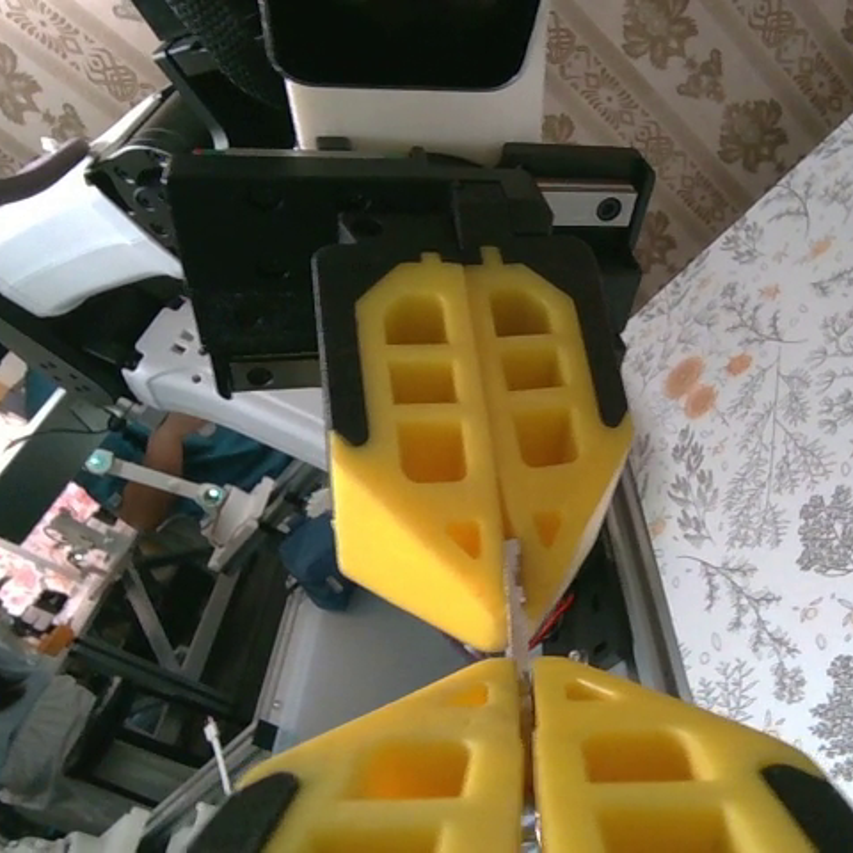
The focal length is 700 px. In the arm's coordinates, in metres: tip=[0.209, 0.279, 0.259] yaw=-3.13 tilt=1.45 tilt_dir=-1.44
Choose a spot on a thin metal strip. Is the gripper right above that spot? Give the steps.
Thin metal strip: at (514, 596)
Where the gripper would land: right of the image
Error right in the image ≈ 0.003 m
Error up in the image ≈ 0.012 m
Image right, in the arm's axes = (cos(yaw), sin(yaw)) = (cos(-3.13), sin(-3.13)) = (-1.000, -0.012)
Image up, in the arm's axes = (-sin(yaw), cos(yaw)) = (0.012, -1.000)
Move = error right × image right + error up × image up = 0.003 × (-1.000, -0.012) + 0.012 × (0.012, -1.000) = (-0.003, -0.012) m
Target = tip + move = (0.209, 0.279) + (-0.003, -0.012) = (0.206, 0.267) m
Length of the move = √((-0.003)² + (-0.012)²) = 0.012 m
Lined up (within 0.02 m)? 0.012 < 0.02, so yes
